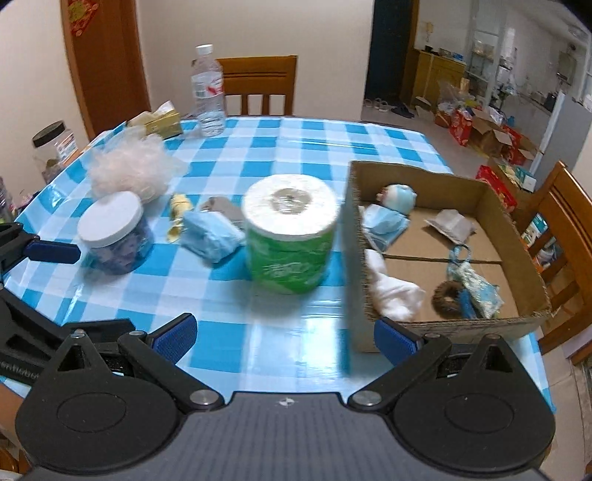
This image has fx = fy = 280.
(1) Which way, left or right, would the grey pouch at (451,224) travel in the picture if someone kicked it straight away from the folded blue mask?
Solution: right
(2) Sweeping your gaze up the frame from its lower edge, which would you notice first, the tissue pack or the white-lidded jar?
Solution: the white-lidded jar
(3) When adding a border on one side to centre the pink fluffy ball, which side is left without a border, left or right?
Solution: right
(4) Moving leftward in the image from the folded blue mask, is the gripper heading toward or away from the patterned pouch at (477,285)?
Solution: away from
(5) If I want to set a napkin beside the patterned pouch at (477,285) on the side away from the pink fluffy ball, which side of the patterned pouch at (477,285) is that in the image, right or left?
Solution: right
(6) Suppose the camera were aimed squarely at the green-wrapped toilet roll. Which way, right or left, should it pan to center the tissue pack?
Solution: left
